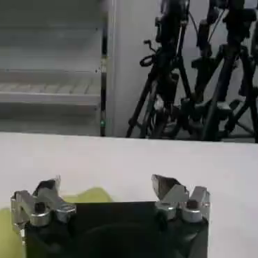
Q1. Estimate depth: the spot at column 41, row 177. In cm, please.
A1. 30.4 cm

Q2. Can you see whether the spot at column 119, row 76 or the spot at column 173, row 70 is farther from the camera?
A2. the spot at column 119, row 76

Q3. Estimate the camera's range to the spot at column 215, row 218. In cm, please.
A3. 26.5 cm

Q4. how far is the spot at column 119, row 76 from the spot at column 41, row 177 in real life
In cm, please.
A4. 104.0 cm

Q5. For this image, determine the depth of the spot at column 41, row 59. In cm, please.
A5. 113.8 cm

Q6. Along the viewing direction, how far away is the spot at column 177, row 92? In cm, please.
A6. 116.6 cm

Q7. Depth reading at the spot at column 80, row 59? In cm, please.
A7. 115.1 cm

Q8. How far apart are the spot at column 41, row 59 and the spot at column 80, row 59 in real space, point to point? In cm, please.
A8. 20.4 cm

